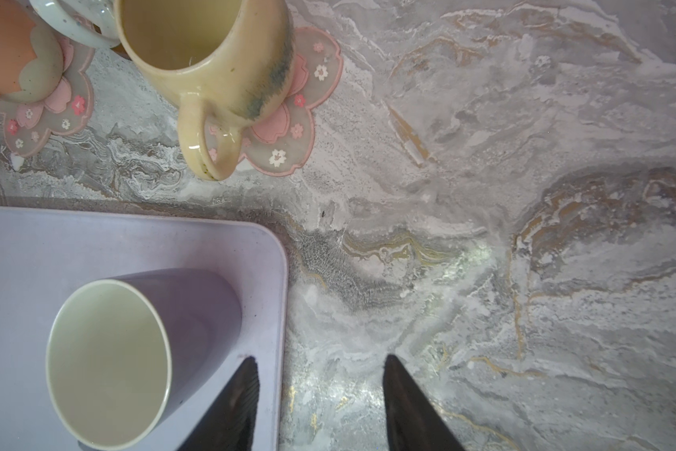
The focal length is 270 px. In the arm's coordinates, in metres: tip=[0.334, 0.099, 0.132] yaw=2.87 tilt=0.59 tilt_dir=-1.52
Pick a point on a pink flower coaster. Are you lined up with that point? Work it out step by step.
Pink flower coaster: at (278, 143)
Where the gripper would land: (348, 301)
Error right in the image ≈ -0.057 m
Error up in the image ≈ 0.121 m
Image right, in the arm's axes = (cos(yaw), sin(yaw)) = (cos(2.87), sin(2.87)) = (-0.963, 0.268)
Image up, in the arm's axes = (-sin(yaw), cos(yaw)) = (-0.268, -0.963)
Move = error right × image right + error up × image up = -0.057 × (-0.963, 0.268) + 0.121 × (-0.268, -0.963) = (0.022, -0.132) m
Goal = tip + move = (0.334, 0.099) + (0.022, -0.132) = (0.356, -0.033) m
Distance to move = √(0.022² + (-0.132)²) = 0.134 m
Lined up (within 0.02 m)? 0.134 ≥ 0.02, so no
